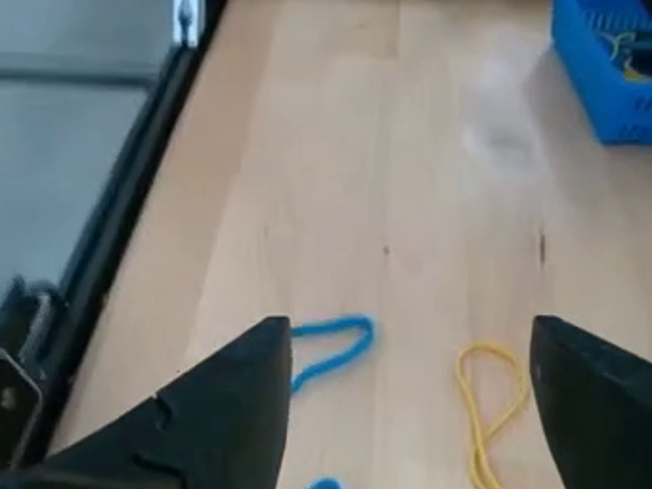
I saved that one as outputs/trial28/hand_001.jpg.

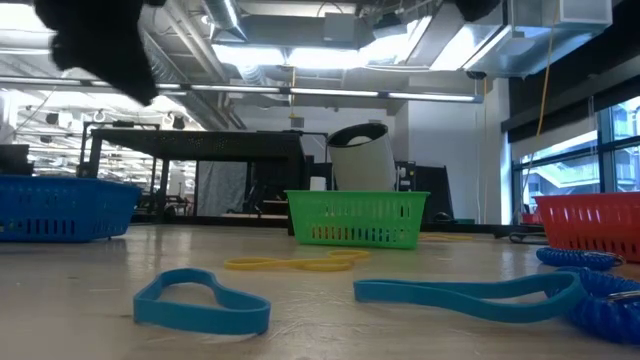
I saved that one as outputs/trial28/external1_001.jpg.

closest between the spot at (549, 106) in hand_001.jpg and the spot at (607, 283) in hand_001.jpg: The spot at (607, 283) in hand_001.jpg.
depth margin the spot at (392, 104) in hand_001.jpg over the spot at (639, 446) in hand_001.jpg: 0.360 metres.
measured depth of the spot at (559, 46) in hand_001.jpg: 0.454 metres.
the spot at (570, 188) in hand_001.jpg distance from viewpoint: 0.376 metres.
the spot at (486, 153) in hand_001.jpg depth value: 0.398 metres.
